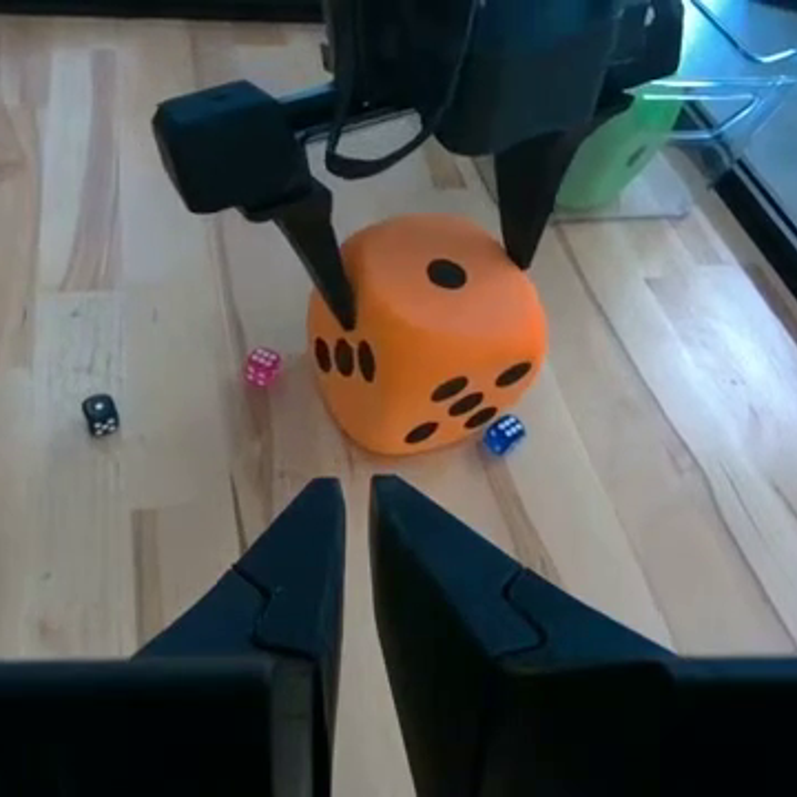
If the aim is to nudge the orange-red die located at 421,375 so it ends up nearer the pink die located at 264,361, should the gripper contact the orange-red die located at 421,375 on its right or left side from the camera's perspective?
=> Right
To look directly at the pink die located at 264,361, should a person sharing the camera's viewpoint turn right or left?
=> Left
